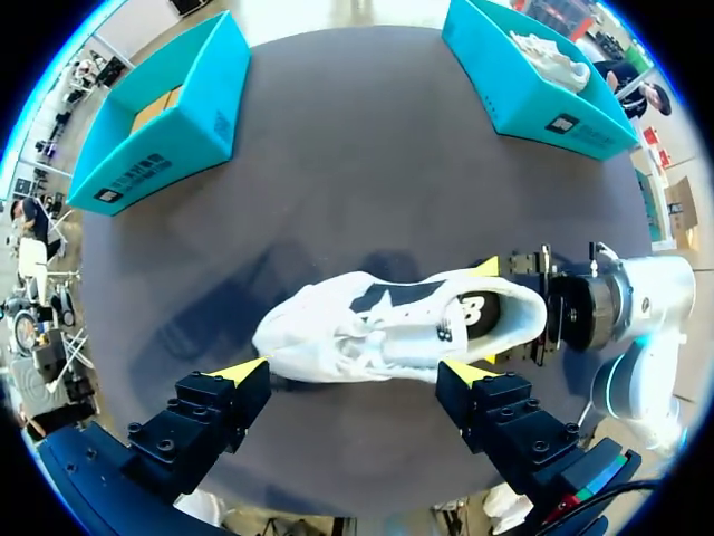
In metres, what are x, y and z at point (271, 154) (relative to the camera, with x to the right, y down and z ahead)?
(-0.115, -0.164, 0.283)

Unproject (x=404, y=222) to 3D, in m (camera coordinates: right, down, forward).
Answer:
(0.060, -0.061, 0.275)

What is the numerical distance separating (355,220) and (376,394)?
218 millimetres

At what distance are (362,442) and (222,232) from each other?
34.8 centimetres

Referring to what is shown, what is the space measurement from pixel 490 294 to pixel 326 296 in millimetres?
175

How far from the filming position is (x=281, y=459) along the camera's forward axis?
0.270 meters

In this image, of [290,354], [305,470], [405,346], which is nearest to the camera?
[405,346]

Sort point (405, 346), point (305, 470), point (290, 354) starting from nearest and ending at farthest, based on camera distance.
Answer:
point (405, 346) < point (290, 354) < point (305, 470)

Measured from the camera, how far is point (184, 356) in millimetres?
281

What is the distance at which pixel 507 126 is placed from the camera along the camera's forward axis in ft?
0.815

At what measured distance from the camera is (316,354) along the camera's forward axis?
19.7cm

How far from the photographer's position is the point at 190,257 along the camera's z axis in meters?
0.284

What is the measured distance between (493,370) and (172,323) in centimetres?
47.9

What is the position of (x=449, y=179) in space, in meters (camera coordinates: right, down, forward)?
(0.123, -0.123, 0.274)

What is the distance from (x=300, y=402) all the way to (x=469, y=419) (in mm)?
261

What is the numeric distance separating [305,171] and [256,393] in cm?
26.7

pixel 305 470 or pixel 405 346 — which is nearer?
pixel 405 346

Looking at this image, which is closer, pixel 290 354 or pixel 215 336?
pixel 290 354

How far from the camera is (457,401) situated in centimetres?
8.0

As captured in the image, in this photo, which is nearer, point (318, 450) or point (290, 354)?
point (290, 354)

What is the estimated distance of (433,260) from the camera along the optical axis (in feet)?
0.894

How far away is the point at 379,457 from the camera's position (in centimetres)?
26.6

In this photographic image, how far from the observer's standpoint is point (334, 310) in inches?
8.22
